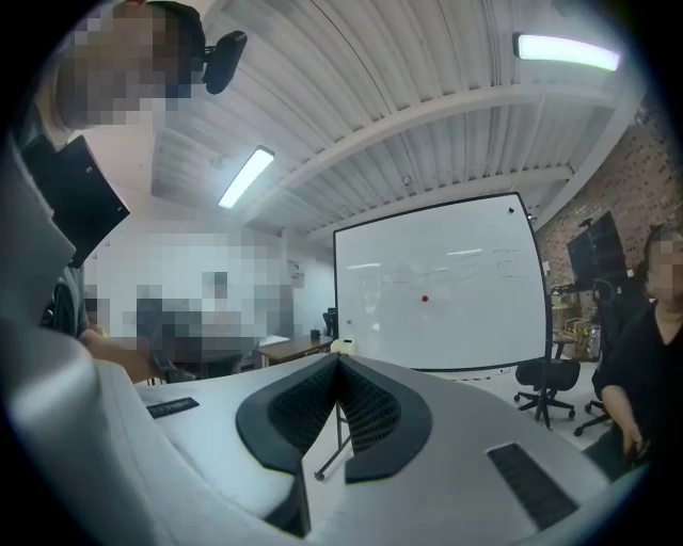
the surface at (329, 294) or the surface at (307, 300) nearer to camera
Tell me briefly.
Should be the surface at (307, 300).
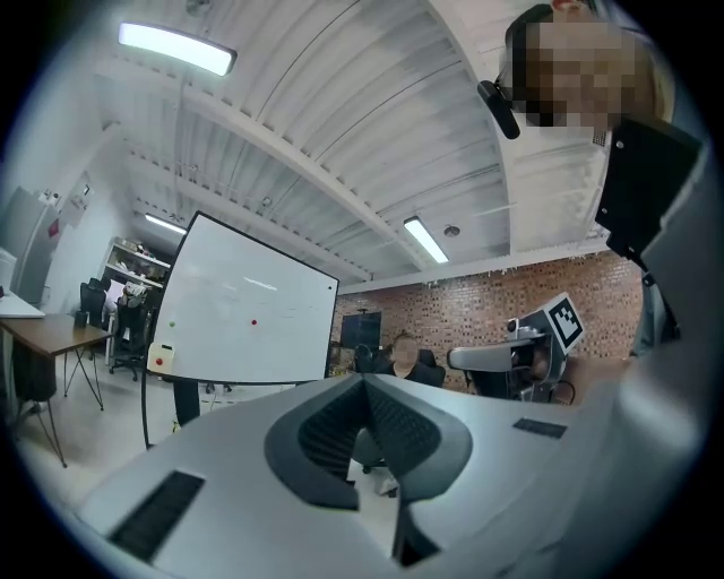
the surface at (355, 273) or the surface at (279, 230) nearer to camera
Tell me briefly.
Should be the surface at (279, 230).
